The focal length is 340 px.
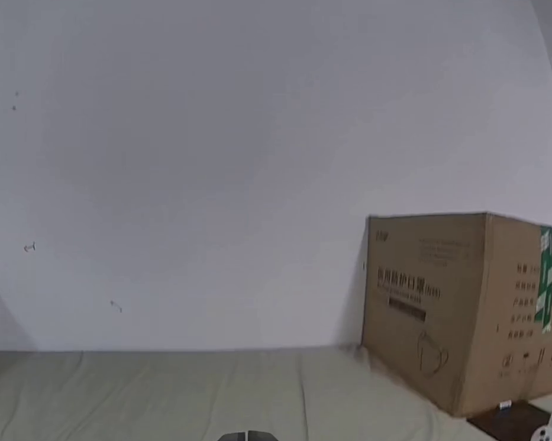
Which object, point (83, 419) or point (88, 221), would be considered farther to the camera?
point (88, 221)

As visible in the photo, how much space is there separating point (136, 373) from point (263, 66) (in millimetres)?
1136

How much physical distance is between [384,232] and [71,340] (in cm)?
119.3

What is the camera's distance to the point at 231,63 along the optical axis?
1.168m

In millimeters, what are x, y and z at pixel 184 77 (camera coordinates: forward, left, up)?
(1134, 312, 530)

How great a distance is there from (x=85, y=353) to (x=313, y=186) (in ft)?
3.331

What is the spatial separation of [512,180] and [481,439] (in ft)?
4.319

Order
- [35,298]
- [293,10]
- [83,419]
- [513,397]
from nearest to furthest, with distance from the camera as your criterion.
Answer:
[83,419]
[513,397]
[35,298]
[293,10]

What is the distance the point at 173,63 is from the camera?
44.36 inches

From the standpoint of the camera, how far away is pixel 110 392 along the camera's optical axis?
2.338 ft

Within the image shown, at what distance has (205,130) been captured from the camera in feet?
3.760

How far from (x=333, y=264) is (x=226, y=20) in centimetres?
101.7

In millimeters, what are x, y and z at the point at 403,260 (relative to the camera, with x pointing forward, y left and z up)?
(1012, -401, -112)

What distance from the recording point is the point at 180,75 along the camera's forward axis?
1.132 m

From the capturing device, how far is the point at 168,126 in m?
1.120

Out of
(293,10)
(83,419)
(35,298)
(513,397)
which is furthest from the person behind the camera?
(293,10)

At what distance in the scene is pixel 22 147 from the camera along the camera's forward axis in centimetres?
100.1

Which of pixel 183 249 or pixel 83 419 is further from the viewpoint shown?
pixel 183 249

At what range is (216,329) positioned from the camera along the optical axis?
1.130 m

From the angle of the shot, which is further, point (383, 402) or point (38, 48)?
point (38, 48)

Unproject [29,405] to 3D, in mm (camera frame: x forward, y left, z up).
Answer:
(581, 607, -423)

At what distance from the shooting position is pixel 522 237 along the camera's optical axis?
69.5 centimetres

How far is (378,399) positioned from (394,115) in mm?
1053
